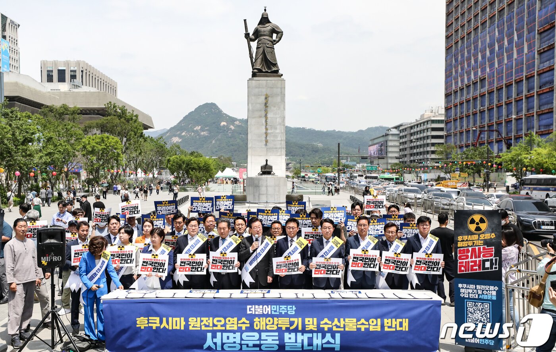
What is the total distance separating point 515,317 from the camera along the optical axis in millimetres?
7004

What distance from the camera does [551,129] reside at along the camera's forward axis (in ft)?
216

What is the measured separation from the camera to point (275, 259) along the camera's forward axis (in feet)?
24.4

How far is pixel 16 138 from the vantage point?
3391cm

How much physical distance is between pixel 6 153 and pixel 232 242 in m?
32.6

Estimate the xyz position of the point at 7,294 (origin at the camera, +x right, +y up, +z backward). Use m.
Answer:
(-5.73, -2.51, -9.15)

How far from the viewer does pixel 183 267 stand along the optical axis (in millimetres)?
7449

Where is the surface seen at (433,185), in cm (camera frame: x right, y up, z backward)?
(2177, -136, -6050)

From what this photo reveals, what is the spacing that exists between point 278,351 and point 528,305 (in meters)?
4.25

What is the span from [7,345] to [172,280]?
8.89 feet

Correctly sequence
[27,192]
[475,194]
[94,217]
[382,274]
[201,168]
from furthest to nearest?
[201,168] > [27,192] > [475,194] > [94,217] > [382,274]

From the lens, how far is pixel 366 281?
7.82 meters

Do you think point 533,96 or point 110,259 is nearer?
point 110,259

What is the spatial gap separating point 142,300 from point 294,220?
3.12m

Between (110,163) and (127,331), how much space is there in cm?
5236

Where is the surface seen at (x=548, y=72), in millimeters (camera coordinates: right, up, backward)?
(41789, 16059, -66812)

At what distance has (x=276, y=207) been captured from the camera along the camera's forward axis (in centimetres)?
1245

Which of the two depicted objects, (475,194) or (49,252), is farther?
(475,194)

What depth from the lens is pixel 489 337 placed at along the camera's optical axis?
636cm

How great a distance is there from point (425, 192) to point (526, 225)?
1940cm

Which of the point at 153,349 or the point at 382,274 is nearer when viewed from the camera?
the point at 153,349

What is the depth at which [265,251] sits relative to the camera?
25.2 feet

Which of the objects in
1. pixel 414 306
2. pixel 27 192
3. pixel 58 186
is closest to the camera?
pixel 414 306
